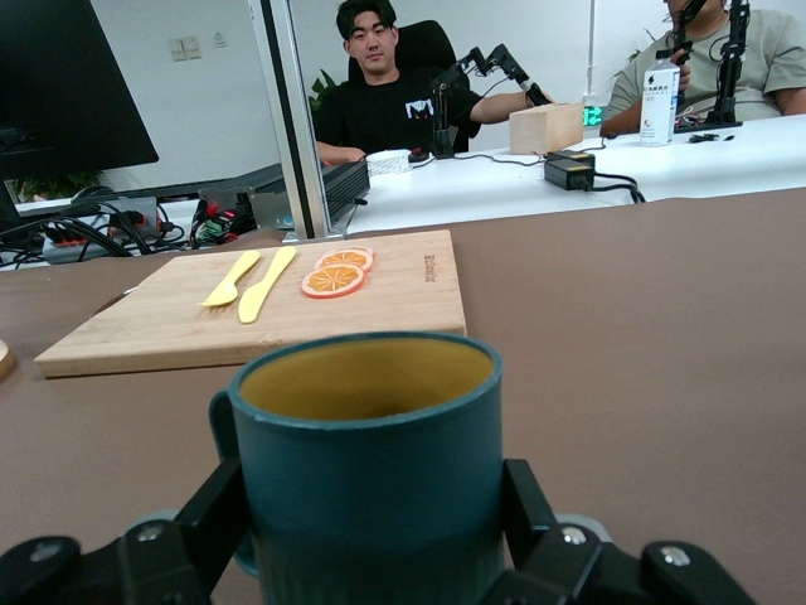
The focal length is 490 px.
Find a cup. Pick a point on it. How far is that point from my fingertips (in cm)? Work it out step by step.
Where the fingertips would meet: pixel (376, 492), depth: about 16.4 cm
Cup: pixel (368, 434), depth: about 10.7 cm
Forward = object depth - fingertip depth = 10.7 - 16.4 = -5.7 cm
Right of the fingertips: about 0.2 cm
Down from the fingertips: about -3.4 cm
Straight-line distance = sqrt(forward^2 + right^2 + down^2) = sqrt((-5.7)^2 + 0.2^2 + (-3.4)^2) = 6.6 cm
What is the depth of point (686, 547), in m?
0.100
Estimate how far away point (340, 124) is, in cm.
158.2
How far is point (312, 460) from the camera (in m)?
0.110
